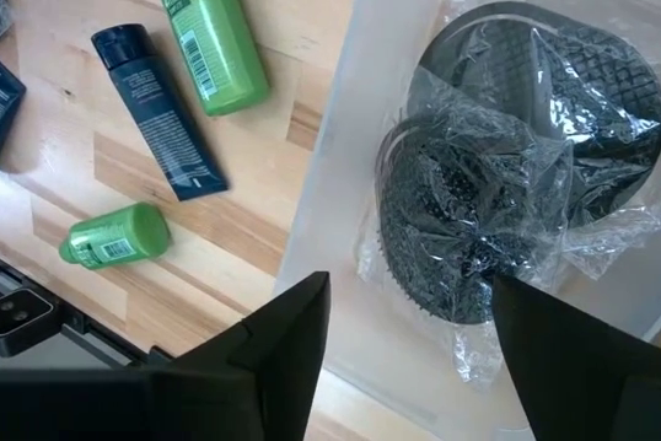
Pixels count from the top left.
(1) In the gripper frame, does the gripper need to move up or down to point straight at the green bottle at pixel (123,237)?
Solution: down
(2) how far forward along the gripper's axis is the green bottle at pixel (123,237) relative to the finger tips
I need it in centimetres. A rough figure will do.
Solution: 15
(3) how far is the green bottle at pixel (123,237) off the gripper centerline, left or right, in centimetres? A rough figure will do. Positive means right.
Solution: -18
